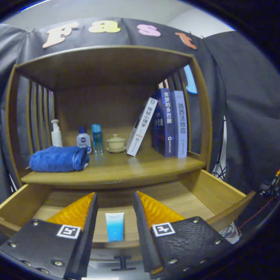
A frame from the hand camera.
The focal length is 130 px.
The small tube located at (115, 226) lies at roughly 0.215 m from the camera.
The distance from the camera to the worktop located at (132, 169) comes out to 0.331 m.
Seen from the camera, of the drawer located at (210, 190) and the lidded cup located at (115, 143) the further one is the lidded cup.
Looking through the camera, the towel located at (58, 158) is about 0.285 m away.
